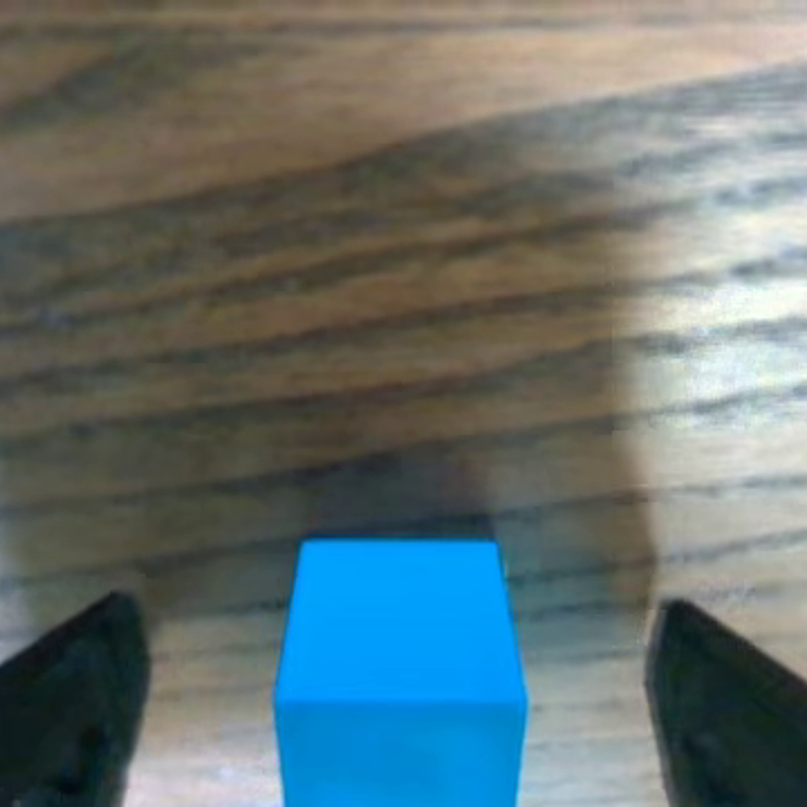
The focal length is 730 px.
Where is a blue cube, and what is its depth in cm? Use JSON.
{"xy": [400, 698], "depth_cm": 7.2}
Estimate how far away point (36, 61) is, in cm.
7.0
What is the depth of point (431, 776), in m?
0.076
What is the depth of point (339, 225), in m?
0.077
